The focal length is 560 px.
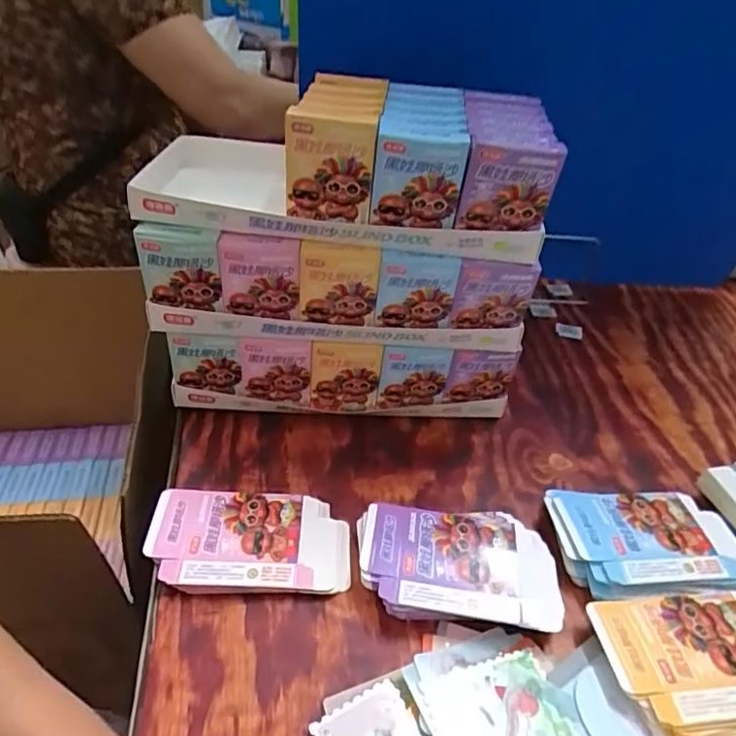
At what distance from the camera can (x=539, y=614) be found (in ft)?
1.342

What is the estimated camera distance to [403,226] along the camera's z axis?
1.449 feet

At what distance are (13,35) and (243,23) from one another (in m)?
1.273

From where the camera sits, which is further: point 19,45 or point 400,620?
point 19,45

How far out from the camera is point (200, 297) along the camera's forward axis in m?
0.477

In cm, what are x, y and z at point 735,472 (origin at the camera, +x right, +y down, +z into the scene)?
(33.2, 9.4, 51.0)

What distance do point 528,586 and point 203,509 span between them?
26.6 cm

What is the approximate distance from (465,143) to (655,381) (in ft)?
1.330

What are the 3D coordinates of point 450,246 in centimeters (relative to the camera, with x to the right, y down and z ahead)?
(6.6, -9.7, 44.8)

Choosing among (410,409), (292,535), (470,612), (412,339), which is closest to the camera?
(470,612)

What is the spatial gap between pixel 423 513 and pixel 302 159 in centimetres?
29.4

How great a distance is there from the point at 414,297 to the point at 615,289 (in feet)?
1.440

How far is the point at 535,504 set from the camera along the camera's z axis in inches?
20.20

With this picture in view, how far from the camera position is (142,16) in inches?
27.37

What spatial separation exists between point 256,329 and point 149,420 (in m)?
0.182

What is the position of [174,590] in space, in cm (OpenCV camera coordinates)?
(-14.8, 16.9, 42.9)

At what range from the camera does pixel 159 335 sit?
510mm

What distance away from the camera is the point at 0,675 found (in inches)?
11.19

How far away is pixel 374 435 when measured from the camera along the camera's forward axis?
0.571m

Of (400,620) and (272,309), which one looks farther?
(272,309)

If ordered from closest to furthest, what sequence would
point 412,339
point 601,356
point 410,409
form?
point 412,339 → point 410,409 → point 601,356

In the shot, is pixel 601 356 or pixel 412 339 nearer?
pixel 412 339

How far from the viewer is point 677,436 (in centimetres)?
59.7
